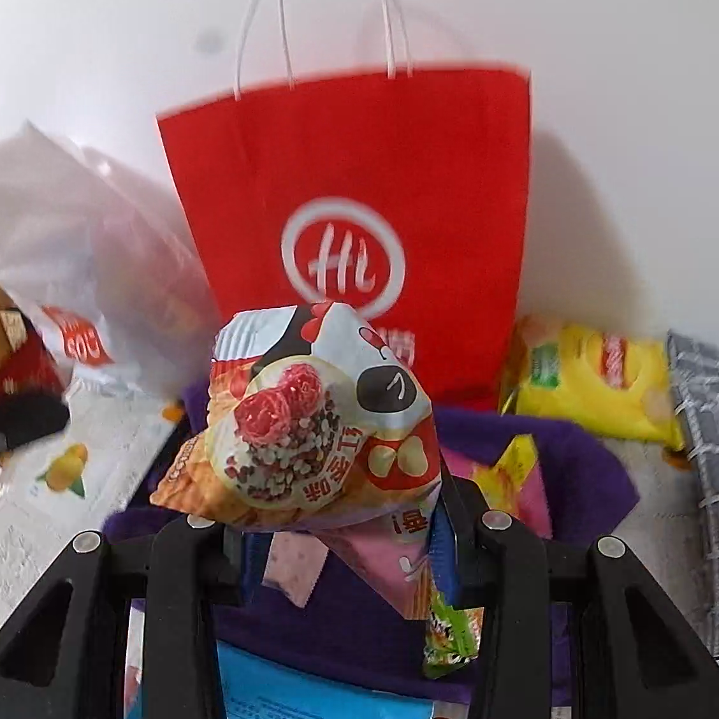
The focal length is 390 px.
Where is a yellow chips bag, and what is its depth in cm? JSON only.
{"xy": [602, 382], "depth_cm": 28.2}
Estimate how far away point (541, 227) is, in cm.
30.9
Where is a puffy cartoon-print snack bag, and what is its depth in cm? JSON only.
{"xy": [318, 436], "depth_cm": 7.0}
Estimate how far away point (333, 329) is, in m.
0.080
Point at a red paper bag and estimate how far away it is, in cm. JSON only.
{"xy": [375, 192], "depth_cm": 20.6}
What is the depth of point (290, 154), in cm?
20.3
